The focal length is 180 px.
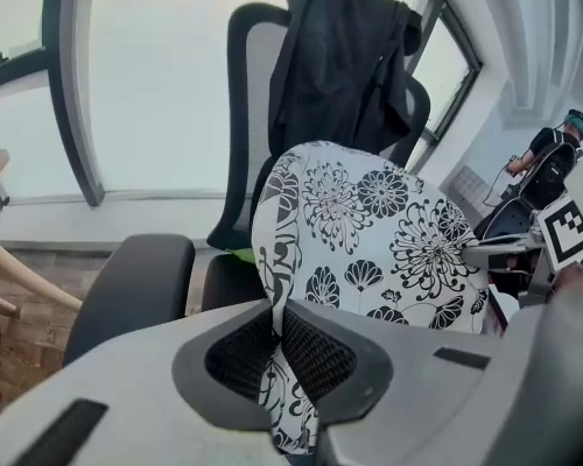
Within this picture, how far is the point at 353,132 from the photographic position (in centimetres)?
29.8

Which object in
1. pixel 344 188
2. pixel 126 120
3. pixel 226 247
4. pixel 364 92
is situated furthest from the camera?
pixel 126 120

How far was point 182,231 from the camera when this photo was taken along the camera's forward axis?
0.82 meters

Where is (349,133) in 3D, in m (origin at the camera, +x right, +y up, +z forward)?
(0.112, 0.183, 0.296)

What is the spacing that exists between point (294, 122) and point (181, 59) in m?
0.67

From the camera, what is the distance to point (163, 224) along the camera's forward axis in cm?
80.1

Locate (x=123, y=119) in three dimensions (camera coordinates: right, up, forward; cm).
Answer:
(-74.9, 49.8, 48.3)

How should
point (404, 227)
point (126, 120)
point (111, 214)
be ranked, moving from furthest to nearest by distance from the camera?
1. point (111, 214)
2. point (126, 120)
3. point (404, 227)

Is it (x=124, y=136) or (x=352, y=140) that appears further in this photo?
(x=124, y=136)

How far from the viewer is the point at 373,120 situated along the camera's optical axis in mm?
297

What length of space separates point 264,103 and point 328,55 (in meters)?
0.15

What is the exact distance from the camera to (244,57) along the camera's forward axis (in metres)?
0.19

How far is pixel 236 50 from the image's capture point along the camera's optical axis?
184mm

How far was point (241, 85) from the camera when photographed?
217 millimetres

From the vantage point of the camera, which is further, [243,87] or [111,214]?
[111,214]

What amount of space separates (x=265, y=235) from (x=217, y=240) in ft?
0.98

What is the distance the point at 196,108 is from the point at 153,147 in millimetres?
304

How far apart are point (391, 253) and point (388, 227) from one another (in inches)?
1.29

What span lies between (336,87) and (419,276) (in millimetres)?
322

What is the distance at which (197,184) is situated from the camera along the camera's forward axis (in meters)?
0.94

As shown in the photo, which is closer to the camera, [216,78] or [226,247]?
[226,247]

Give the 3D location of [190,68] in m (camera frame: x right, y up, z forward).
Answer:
(-0.390, 0.659, 0.457)

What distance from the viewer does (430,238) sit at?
0.23 metres
